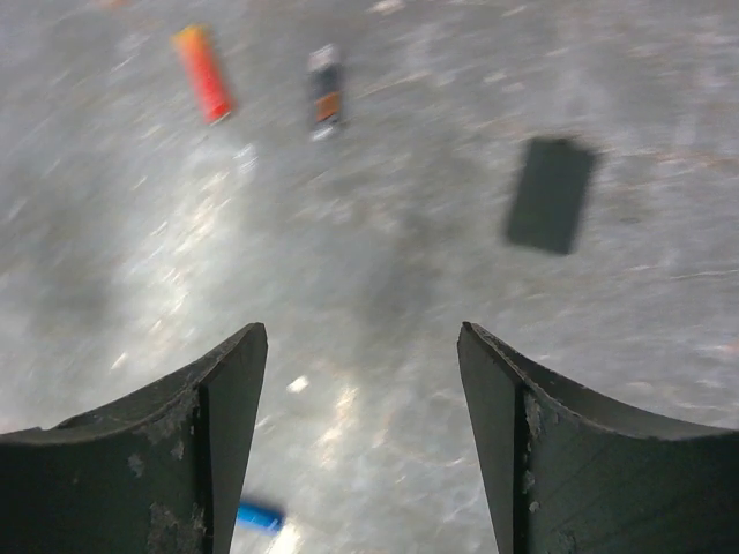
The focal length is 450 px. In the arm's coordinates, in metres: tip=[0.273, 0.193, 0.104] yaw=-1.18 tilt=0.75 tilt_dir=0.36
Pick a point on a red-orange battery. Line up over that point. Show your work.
Red-orange battery: pixel (191, 40)
Where the gripper would land: (357, 288)
Offset right in the picture: about -0.078 m
Offset up in the picture: about 0.122 m
Picture right, in the arm's axes = (cos(yaw), sin(yaw)) = (cos(-1.18), sin(-1.18)) = (0.381, -0.925)
Picture up, in the arm's axes = (-sin(yaw), cos(yaw)) = (0.925, 0.381)
Move = offset right * picture right + offset up * picture up = -0.078 * (0.381, -0.925) + 0.122 * (0.925, 0.381) = (0.083, 0.119) m
Target = tip + move = (0.273, 0.193) + (0.083, 0.119) = (0.356, 0.312) m
Length of the move = sqrt(0.083^2 + 0.119^2) = 0.145 m
Lined up before moving (within 0.02 m)? 0.145 >= 0.02, so no
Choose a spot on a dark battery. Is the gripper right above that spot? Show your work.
Dark battery: pixel (325, 64)
Where the gripper would land: (357, 288)
Offset right in the picture: about -0.015 m
Offset up in the picture: about 0.113 m
Picture right, in the arm's axes = (cos(yaw), sin(yaw)) = (cos(-1.18), sin(-1.18)) = (0.381, -0.925)
Picture up, in the arm's axes = (-sin(yaw), cos(yaw)) = (0.925, 0.381)
Move = offset right * picture right + offset up * picture up = -0.015 * (0.381, -0.925) + 0.113 * (0.925, 0.381) = (0.099, 0.057) m
Target = tip + move = (0.273, 0.193) + (0.099, 0.057) = (0.372, 0.250) m
Length of the move = sqrt(0.099^2 + 0.057^2) = 0.114 m
Lined up (within 0.02 m)? 0.114 >= 0.02, so no
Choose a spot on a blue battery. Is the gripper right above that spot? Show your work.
Blue battery: pixel (255, 516)
Where the gripper would land: (357, 288)
Offset right in the picture: about -0.060 m
Offset up in the picture: about -0.131 m
Picture right, in the arm's axes = (cos(yaw), sin(yaw)) = (cos(-1.18), sin(-1.18)) = (0.381, -0.925)
Picture up, in the arm's axes = (-sin(yaw), cos(yaw)) = (0.925, 0.381)
Move = offset right * picture right + offset up * picture up = -0.060 * (0.381, -0.925) + (-0.131) * (0.925, 0.381) = (-0.144, 0.006) m
Target = tip + move = (0.273, 0.193) + (-0.144, 0.006) = (0.129, 0.199) m
Length of the move = sqrt((-0.144)^2 + 0.006^2) = 0.144 m
Lined up (within 0.02 m)? 0.144 >= 0.02, so no
